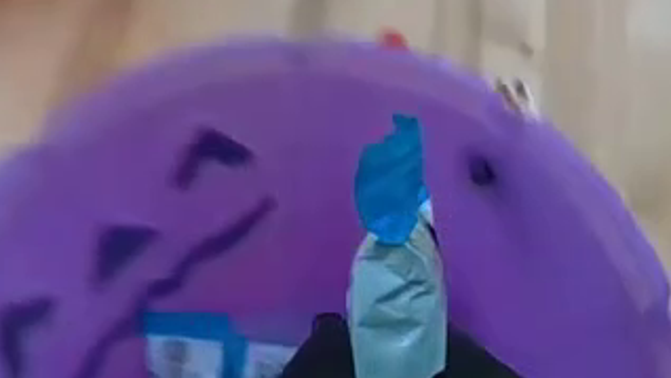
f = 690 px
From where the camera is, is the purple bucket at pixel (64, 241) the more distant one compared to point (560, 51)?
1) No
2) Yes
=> 1) No
